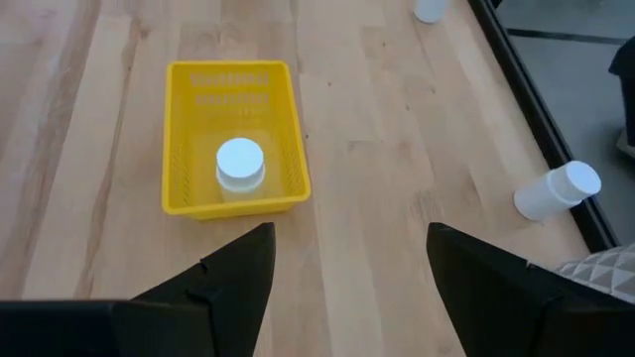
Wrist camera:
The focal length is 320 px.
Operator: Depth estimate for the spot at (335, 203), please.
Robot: 32.4 centimeters.
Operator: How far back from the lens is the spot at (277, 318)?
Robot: 26.8 centimeters.
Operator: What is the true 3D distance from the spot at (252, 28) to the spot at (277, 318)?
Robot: 35.0 centimeters.
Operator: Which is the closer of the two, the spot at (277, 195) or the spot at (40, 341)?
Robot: The spot at (40, 341).
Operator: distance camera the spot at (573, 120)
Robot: 170.5 centimeters.
